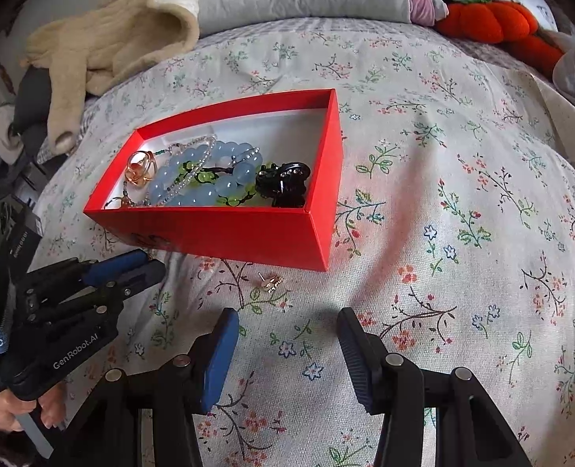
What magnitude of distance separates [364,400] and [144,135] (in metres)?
0.247

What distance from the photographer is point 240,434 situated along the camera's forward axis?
88 mm

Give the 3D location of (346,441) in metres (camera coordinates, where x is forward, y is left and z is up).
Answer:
(0.079, -0.028, -0.096)

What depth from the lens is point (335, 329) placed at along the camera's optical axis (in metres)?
0.114

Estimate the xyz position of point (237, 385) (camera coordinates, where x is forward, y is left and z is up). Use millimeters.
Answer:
(106, 26, -78)

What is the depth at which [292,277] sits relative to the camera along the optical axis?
0.133 m

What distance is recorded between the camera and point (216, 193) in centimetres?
12.2

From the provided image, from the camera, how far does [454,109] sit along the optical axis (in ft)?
0.624

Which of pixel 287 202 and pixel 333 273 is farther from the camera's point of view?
pixel 333 273

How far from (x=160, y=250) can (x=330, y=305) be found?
0.133 m

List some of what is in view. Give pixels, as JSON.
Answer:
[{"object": "orange plush toy", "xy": [490, 21]}, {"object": "beige knit garment", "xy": [111, 45]}]

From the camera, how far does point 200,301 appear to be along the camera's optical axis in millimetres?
133

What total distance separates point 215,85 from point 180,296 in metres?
0.355

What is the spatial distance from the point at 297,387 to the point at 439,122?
23.7 cm

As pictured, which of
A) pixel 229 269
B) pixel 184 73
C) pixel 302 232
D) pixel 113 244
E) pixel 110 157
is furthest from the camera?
pixel 184 73

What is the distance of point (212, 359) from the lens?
0.075 meters

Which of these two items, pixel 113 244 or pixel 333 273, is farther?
pixel 113 244

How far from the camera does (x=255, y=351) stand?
0.380 ft
